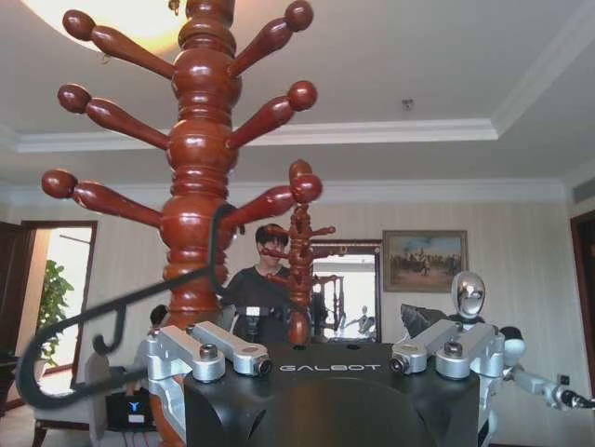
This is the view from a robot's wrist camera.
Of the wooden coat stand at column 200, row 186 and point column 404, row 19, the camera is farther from point column 404, row 19.
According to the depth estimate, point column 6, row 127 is 3.01 metres from the camera.
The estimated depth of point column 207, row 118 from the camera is 0.42 metres.
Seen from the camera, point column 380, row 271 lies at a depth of 3.55 metres.
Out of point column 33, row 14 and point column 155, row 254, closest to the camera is point column 33, row 14.
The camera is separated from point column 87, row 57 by 2.12 metres.
